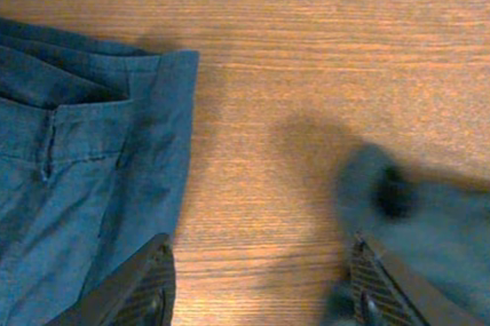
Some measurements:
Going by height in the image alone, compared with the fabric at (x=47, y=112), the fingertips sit lower.
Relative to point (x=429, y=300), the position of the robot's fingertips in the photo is higher.
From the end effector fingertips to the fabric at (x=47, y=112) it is 22.8 centimeters.
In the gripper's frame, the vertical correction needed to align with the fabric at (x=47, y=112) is 3.7 centimeters down.
